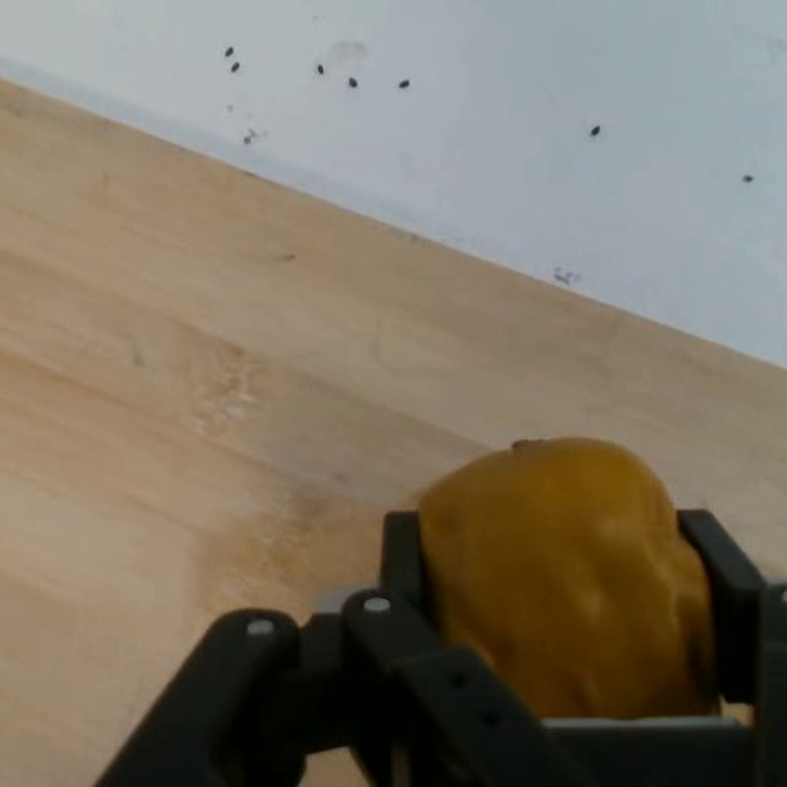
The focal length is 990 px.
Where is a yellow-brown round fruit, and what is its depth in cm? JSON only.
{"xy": [563, 566], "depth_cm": 14.6}
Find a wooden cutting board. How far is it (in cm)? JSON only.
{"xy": [146, 381], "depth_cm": 24.8}
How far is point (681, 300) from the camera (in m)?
0.258
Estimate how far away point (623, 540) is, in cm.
14.7
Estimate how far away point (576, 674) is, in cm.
13.9
